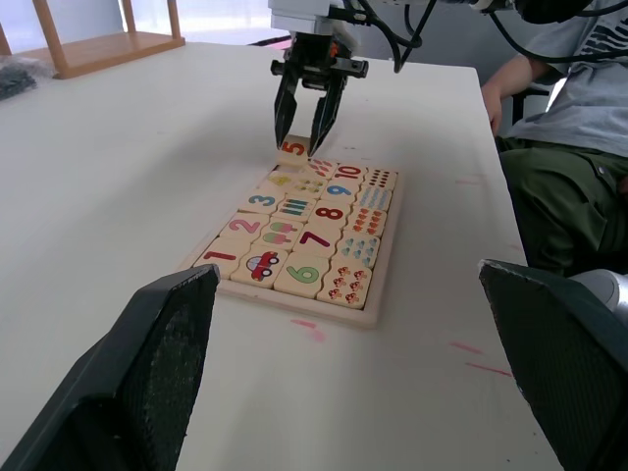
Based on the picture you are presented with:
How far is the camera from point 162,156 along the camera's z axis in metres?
0.38

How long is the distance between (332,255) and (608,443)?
0.666 ft

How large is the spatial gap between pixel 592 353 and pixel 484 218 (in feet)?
0.88

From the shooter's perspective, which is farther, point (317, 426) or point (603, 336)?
point (317, 426)

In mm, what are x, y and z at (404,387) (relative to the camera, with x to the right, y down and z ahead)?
(43, 73, 185)

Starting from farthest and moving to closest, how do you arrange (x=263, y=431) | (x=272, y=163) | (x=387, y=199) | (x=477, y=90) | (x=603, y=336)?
(x=477, y=90)
(x=272, y=163)
(x=387, y=199)
(x=263, y=431)
(x=603, y=336)

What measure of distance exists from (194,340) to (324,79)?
1.077 feet

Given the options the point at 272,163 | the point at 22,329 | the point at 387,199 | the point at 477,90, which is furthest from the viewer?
the point at 477,90

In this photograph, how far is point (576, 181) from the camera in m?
0.77

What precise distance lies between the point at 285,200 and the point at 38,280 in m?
0.17

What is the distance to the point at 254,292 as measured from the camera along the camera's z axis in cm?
23.0

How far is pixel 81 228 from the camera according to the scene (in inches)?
10.80

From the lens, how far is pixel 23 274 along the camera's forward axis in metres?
0.23

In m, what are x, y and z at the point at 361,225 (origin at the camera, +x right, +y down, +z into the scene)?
(0.035, -0.008, 0.291)

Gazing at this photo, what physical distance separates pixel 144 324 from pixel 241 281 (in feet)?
0.57

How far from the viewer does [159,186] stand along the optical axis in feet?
1.08

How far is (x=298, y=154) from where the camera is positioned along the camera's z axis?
14.72 inches

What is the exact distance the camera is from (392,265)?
258mm

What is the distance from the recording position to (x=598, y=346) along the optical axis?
60 mm

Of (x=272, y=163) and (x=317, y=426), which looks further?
(x=272, y=163)

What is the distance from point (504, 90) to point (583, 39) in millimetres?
196

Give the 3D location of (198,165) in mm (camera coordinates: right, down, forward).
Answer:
(-109, -67, 364)
